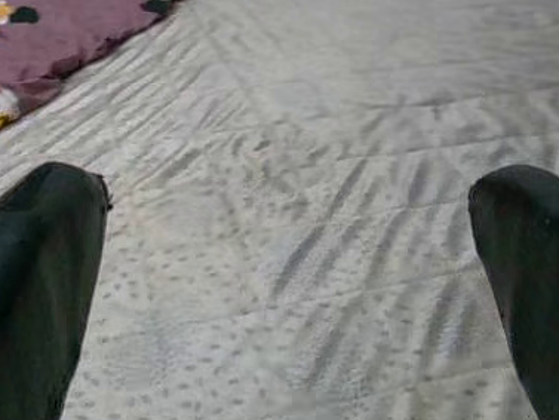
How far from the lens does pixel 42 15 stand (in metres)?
0.987

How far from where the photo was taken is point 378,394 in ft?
1.672

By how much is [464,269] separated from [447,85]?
361mm

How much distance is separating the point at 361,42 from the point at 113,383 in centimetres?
68.1

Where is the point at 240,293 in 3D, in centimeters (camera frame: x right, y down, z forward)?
(-3.7, 7.7, 58.0)

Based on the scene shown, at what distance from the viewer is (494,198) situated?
99mm

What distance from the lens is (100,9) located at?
1007 mm

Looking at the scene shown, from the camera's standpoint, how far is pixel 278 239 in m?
0.634

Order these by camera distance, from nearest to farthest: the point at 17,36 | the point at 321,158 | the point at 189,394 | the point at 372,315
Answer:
the point at 189,394, the point at 372,315, the point at 321,158, the point at 17,36

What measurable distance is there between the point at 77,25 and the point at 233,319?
63.7cm

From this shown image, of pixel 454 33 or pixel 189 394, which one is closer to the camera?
pixel 189 394

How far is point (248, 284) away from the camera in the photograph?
0.588 m

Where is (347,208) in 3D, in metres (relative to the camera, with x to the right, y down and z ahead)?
(0.074, -0.002, 0.673)

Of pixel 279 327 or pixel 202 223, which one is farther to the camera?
pixel 202 223

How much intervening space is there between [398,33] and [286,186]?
1.481 feet

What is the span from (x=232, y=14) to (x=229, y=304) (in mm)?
646

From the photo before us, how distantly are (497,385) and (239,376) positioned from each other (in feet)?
0.692

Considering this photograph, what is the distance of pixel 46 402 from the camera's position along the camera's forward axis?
77mm

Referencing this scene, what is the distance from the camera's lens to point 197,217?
654 millimetres

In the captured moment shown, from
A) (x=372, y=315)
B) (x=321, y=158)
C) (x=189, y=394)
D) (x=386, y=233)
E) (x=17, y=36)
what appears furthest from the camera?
(x=17, y=36)

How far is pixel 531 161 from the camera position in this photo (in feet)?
2.468

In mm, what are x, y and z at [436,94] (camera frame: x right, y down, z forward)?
(222, -164, 861)

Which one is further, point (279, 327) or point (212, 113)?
point (212, 113)
